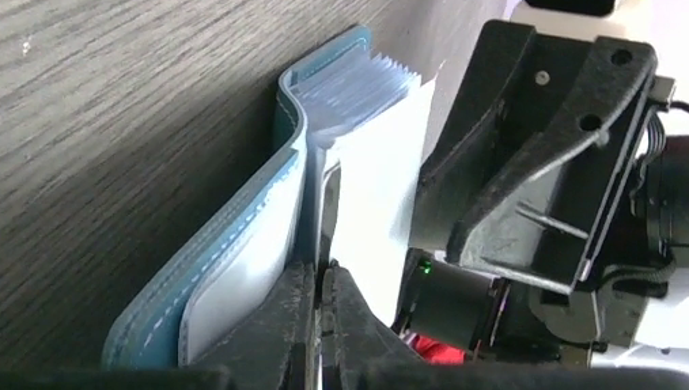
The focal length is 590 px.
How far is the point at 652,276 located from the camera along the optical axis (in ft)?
1.08

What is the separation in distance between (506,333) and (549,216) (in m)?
0.22

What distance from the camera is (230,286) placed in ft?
0.37

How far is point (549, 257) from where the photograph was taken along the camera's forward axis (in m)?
0.23

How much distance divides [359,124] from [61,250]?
78mm

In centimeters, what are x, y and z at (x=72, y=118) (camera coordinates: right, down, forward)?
(-4.1, -1.1, 8.7)

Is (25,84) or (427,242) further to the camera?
(427,242)

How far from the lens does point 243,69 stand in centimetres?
13.3

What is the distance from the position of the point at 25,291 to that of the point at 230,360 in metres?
0.03

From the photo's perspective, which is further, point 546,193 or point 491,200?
point 546,193

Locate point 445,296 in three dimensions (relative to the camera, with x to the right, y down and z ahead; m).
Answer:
(0.076, 0.078, 0.450)

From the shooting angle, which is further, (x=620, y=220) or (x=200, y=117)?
(x=620, y=220)

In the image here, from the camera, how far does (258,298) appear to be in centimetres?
12.5

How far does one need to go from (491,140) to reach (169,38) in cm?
16.2

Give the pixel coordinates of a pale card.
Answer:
(378,177)

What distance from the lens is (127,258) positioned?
0.11 metres

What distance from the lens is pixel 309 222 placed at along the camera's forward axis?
141 millimetres

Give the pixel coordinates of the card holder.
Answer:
(201, 272)

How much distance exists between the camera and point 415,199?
204 millimetres
